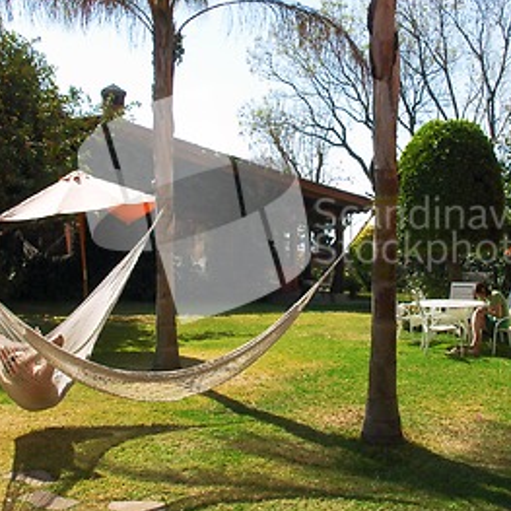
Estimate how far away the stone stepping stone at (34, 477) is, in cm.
442.4
